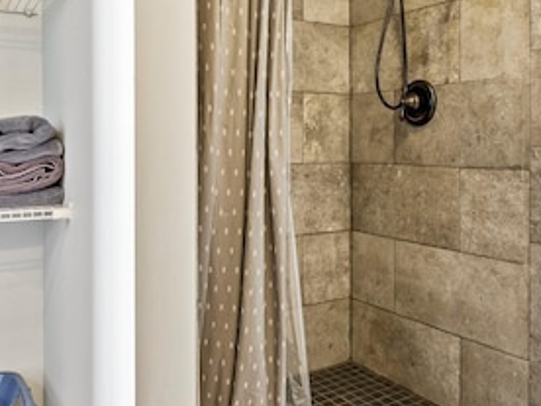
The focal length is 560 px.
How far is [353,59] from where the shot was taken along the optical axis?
8.16 ft

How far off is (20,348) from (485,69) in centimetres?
178

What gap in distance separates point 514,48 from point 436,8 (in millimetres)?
397

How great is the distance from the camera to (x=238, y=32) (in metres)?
1.39

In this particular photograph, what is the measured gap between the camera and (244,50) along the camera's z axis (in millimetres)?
1403

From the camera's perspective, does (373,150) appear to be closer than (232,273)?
No

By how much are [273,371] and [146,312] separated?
0.61m

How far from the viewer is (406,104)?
215 cm

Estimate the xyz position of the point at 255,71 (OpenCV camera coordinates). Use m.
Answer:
(-0.04, -0.35, 1.44)

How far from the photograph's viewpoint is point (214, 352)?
1501 mm

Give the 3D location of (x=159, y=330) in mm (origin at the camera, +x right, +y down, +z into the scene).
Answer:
(-200, 227, 1073)

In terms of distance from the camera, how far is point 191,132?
3.53 ft

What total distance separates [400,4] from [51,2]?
1289 mm

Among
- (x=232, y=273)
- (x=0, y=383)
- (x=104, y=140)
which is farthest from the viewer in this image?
(x=0, y=383)

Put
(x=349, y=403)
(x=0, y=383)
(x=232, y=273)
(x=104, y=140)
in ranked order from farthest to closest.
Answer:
(x=349, y=403) > (x=0, y=383) > (x=232, y=273) > (x=104, y=140)

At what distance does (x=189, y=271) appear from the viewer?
1095 millimetres

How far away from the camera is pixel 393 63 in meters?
2.27

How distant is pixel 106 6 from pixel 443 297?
156 centimetres

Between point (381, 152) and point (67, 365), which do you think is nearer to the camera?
point (67, 365)

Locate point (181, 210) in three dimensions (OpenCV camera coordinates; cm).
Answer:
(-16, 1, 107)

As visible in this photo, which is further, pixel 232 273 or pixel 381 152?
pixel 381 152

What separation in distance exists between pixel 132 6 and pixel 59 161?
698 mm

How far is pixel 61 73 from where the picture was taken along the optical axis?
1570 mm
